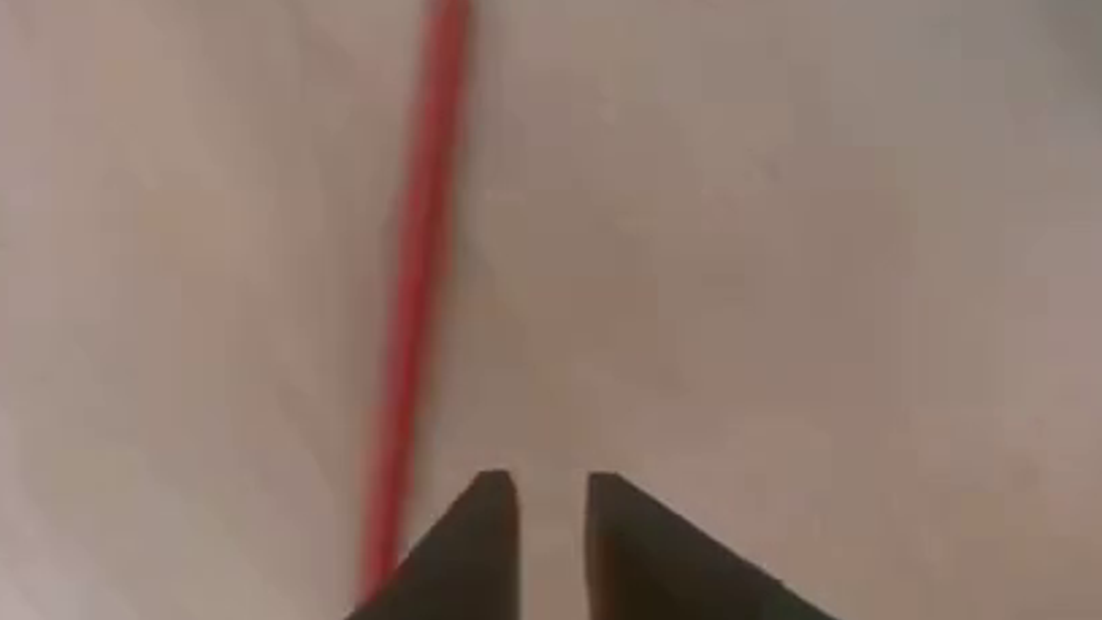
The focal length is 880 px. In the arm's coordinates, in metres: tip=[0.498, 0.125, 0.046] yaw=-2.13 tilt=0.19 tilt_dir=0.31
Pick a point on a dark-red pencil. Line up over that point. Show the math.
Dark-red pencil: at (421, 266)
Where the gripper would land: (588, 408)
Error right in the picture ~ -0.030 m
Error up in the picture ~ 0.025 m
Picture right, in the arm's axes = (cos(yaw), sin(yaw)) = (cos(-2.13), sin(-2.13)) = (-0.531, -0.848)
Picture up, in the arm's axes = (-sin(yaw), cos(yaw)) = (0.848, -0.531)
Move = error right * picture right + error up * picture up = -0.030 * (-0.531, -0.848) + 0.025 * (0.848, -0.531) = (0.037, 0.012) m
Goal = tip + move = (0.498, 0.125) + (0.037, 0.012) = (0.535, 0.137) m
Length of the move = sqrt(0.037**2 + 0.012**2) = 0.039 m
Already lined up (within 0.02 m)? 0.039 >= 0.02, so no
